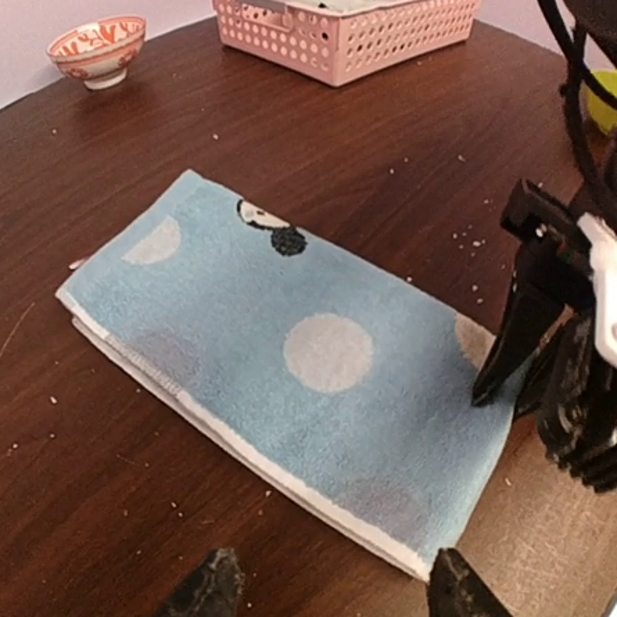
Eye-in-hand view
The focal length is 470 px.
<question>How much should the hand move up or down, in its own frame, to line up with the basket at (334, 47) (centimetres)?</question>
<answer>17.0 up</answer>
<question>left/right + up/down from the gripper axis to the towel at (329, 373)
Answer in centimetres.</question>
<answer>0.1 left and 2.6 down</answer>
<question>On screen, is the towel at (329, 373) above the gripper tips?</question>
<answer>yep</answer>
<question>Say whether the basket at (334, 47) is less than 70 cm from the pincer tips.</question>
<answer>yep</answer>
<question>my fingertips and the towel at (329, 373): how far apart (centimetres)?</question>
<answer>13.8</answer>
